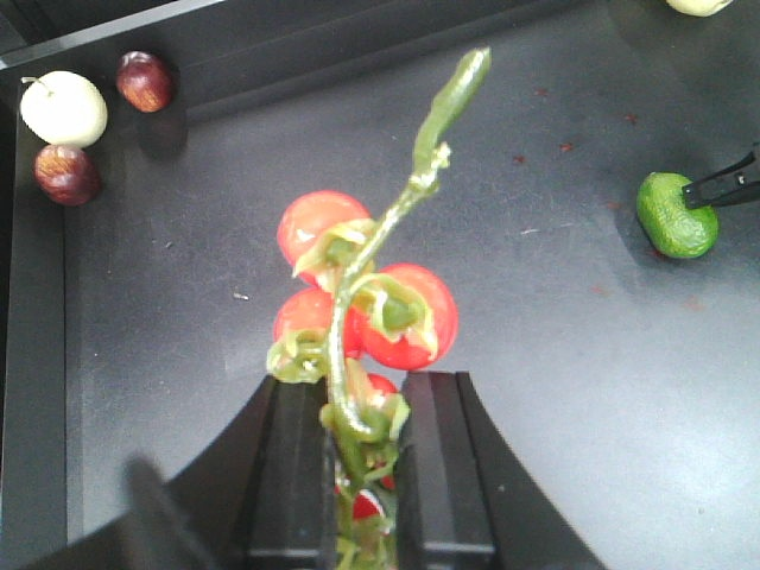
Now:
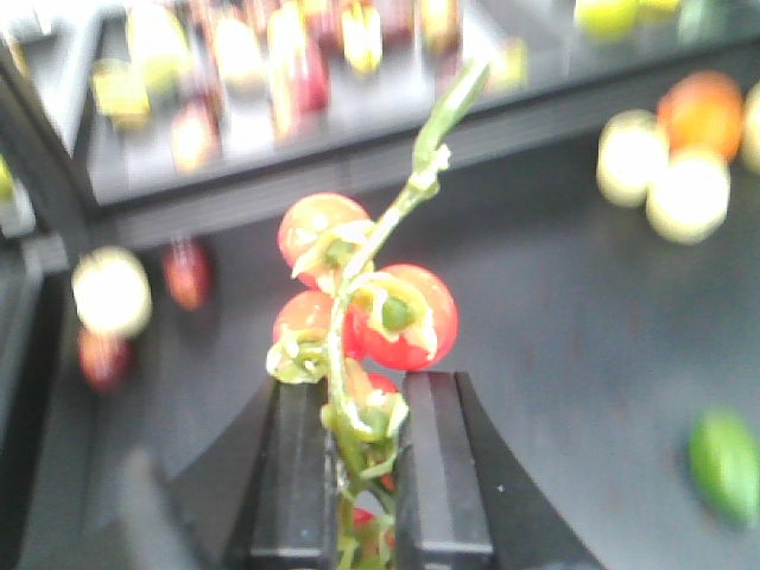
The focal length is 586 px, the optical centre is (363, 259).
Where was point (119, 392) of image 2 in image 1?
[85, 206]
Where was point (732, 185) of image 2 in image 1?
out of view
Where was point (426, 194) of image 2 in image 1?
moved
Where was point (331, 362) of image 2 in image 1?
moved
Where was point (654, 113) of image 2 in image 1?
out of view
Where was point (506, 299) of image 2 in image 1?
[496, 94]
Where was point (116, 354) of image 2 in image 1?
[74, 165]
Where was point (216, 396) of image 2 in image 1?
[188, 206]
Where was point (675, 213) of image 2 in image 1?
out of view
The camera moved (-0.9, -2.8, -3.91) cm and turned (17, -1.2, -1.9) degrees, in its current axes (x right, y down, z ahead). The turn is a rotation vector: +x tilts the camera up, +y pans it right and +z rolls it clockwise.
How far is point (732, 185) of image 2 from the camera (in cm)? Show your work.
Match in image 1: out of view, so can't triangulate
Estimated depth ≈ 77.1 cm
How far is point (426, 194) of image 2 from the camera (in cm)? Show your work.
Match in image 1: it moved, so can't triangulate
Estimated depth ≈ 11.6 cm
